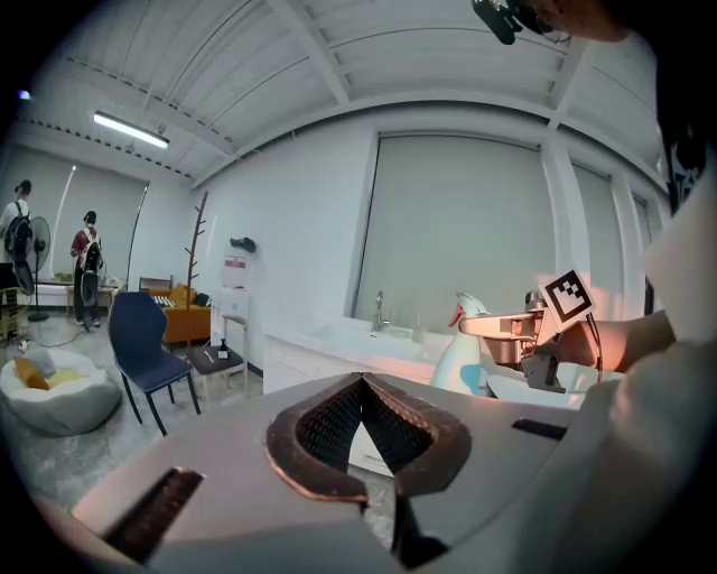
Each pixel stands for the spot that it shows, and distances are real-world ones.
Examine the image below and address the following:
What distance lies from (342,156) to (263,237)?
109.8cm

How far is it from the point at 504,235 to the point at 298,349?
5.021 feet

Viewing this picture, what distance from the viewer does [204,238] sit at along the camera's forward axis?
2.188 meters

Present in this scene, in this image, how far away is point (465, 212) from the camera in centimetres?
110.2

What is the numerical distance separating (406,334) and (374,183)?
4.194 ft

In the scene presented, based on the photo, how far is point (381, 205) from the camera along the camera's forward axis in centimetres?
132.9

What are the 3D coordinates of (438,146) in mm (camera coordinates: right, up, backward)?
(720, 1268, -1188)

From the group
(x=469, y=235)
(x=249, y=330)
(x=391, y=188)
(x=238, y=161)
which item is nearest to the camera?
(x=469, y=235)

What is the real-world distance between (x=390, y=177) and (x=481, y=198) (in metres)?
0.773

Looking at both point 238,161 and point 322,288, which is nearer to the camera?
point 322,288

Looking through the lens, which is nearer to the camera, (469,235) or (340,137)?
(469,235)

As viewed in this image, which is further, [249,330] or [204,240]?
[204,240]

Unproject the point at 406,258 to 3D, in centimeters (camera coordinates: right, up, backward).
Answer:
(35.4, 20.8, -123.5)

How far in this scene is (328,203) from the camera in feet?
4.300

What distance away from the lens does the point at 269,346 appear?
779 mm

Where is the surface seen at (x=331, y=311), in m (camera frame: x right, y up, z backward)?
(-0.207, -0.185, -1.229)

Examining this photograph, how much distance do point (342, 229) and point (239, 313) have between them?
1.280 m

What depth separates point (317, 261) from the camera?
1301mm

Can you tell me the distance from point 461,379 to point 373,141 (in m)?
1.803

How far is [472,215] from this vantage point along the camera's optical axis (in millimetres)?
1084

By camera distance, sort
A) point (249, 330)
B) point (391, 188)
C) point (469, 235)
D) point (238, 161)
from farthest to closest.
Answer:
point (238, 161) > point (249, 330) > point (391, 188) > point (469, 235)

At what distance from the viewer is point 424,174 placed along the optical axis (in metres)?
1.223

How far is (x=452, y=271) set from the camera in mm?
1120
